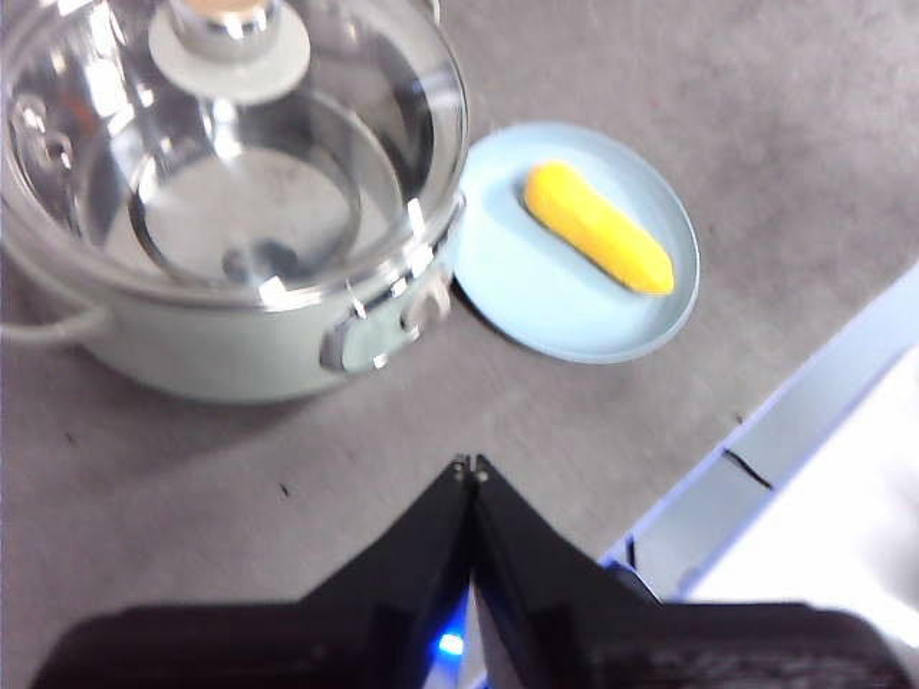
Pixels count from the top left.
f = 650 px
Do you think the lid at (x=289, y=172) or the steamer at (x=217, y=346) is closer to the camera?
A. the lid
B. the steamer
B
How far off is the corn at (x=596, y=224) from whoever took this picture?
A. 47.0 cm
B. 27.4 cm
A
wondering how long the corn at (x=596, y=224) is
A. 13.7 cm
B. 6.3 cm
A
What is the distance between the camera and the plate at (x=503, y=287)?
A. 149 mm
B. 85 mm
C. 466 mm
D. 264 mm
C
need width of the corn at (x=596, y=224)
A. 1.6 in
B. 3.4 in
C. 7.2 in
A
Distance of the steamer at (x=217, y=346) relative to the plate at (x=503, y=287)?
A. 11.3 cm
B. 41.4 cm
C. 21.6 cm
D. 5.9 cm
C
